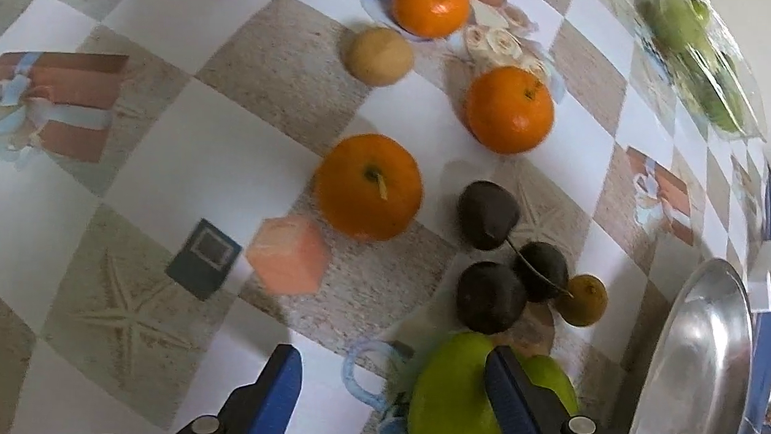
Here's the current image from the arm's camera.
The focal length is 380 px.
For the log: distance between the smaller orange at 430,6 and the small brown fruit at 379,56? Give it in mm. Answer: Around 37mm.
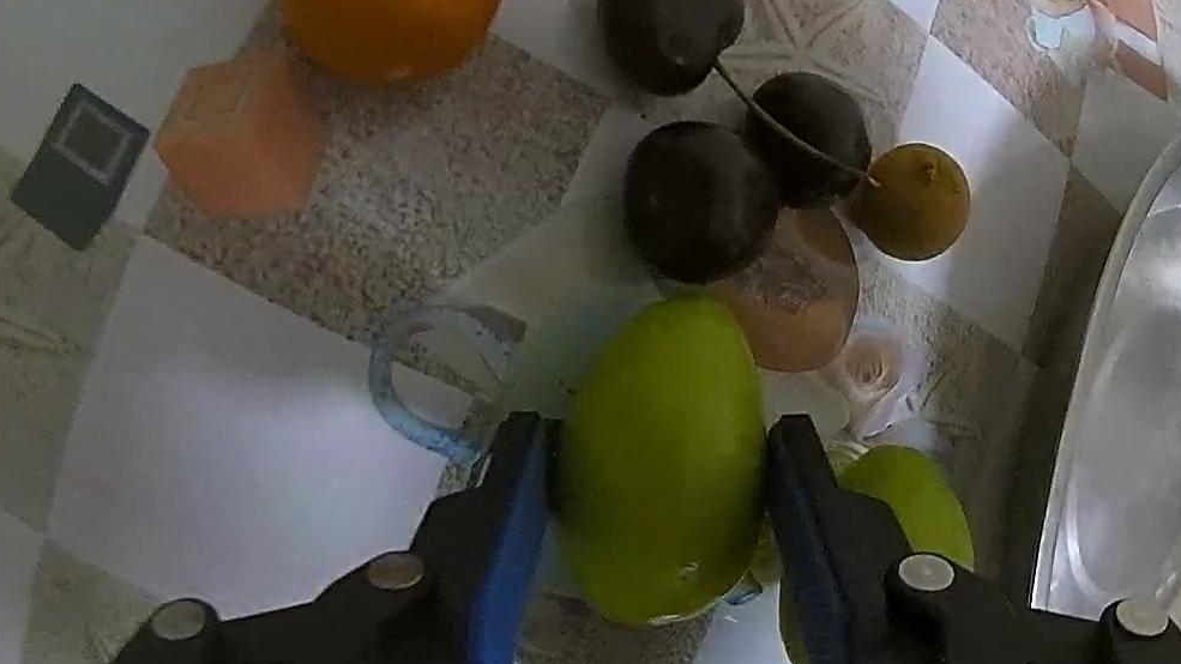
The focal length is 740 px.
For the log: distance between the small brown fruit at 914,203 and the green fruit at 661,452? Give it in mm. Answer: Around 77mm.
